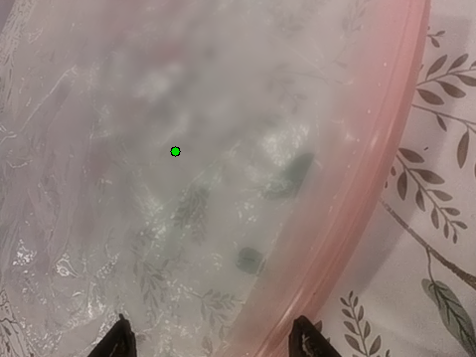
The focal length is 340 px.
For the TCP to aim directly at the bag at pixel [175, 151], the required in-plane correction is 17 millimetres left and 14 millimetres up.
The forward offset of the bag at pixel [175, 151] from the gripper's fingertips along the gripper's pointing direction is 103 millimetres.
